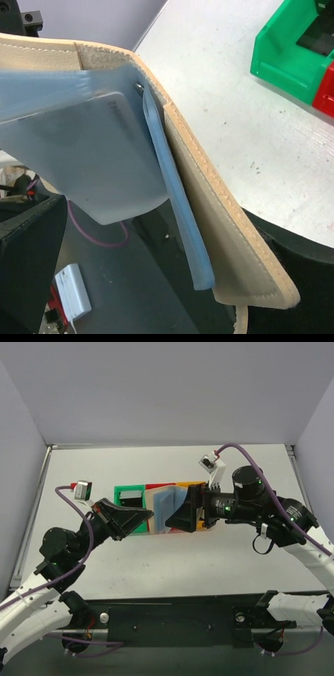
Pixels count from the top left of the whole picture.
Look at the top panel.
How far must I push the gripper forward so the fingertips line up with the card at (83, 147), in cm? 0.7 cm
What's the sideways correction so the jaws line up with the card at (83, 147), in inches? 1.0 in left
